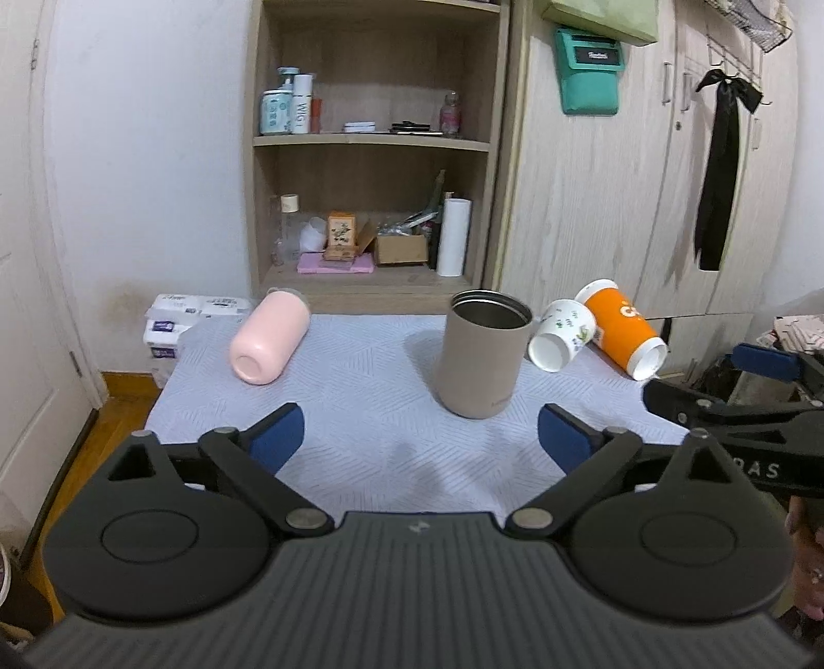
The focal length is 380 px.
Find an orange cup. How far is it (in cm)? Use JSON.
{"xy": [624, 335], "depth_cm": 42.9}
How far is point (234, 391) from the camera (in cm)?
34.7
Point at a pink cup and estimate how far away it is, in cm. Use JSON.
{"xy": [270, 335], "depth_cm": 35.2}
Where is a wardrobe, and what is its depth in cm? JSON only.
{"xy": [593, 198], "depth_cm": 70.4}
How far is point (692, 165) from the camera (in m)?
0.69
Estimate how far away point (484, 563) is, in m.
0.05
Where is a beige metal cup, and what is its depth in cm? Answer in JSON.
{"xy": [487, 333], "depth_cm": 30.0}
